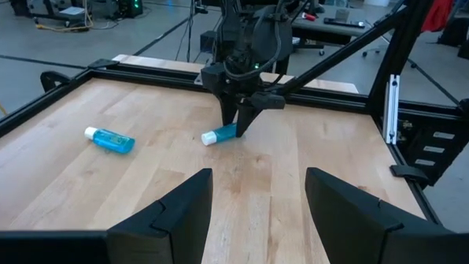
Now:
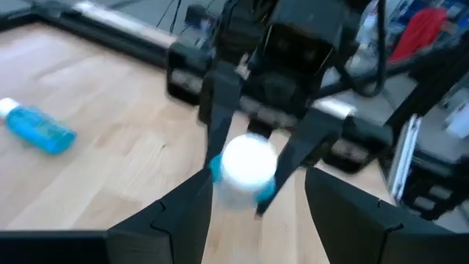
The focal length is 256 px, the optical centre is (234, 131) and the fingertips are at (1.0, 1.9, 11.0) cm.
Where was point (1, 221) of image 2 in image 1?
[102, 196]
